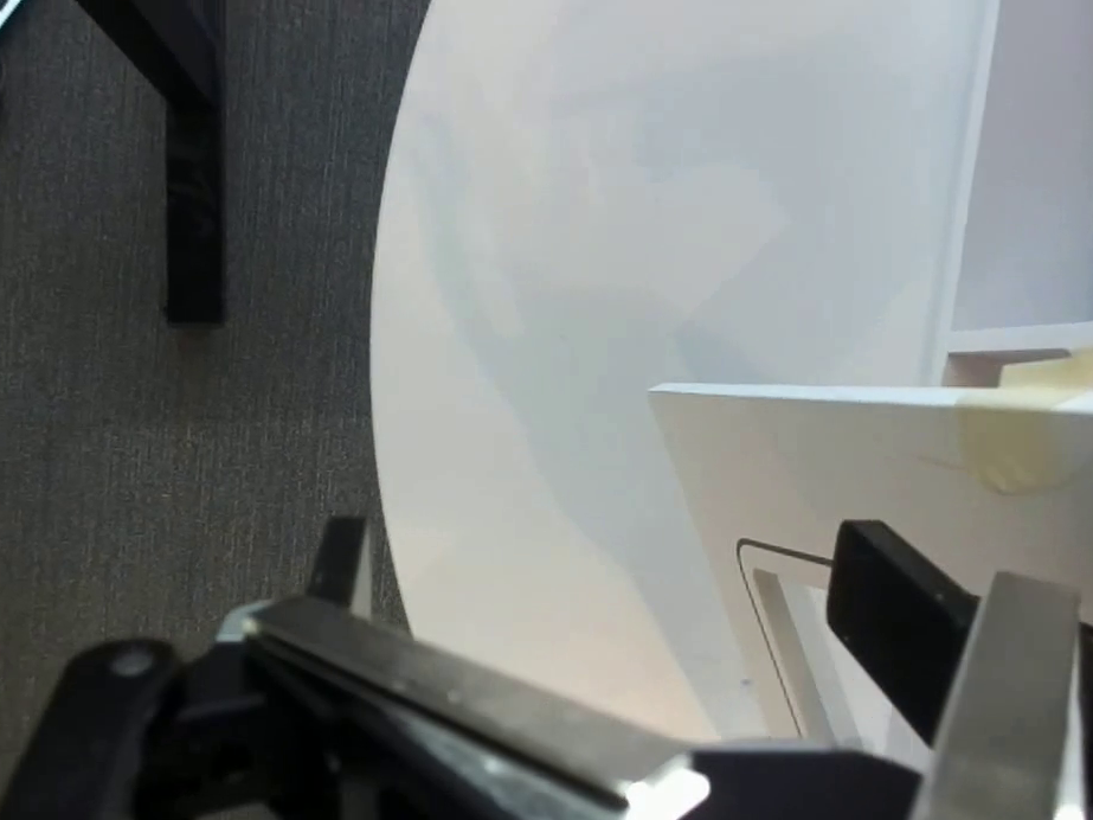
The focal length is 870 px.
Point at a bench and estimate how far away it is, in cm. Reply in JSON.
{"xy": [532, 294], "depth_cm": 41.5}
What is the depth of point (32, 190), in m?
1.112
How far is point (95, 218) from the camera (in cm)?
112.0
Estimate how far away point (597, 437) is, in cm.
42.5
